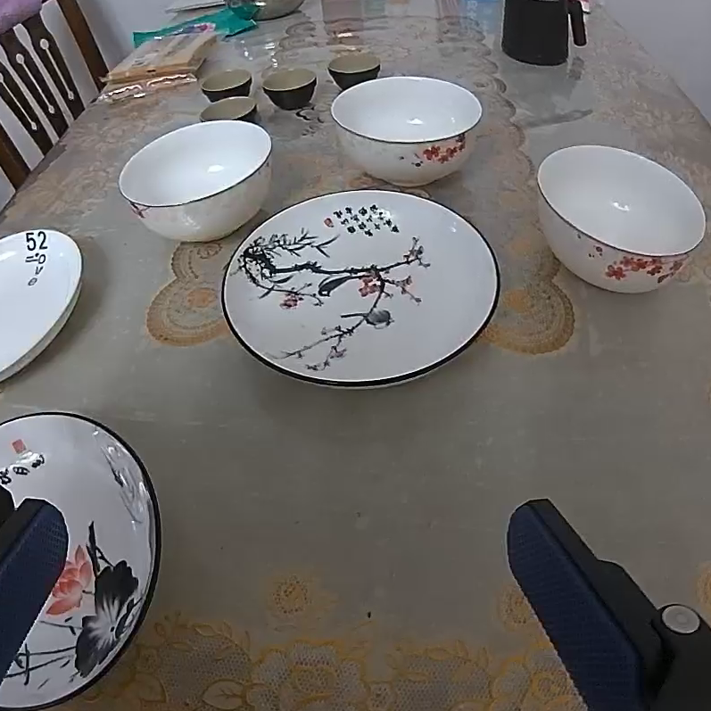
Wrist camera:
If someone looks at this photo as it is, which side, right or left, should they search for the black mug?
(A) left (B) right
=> B
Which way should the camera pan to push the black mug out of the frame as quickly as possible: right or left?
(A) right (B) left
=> B
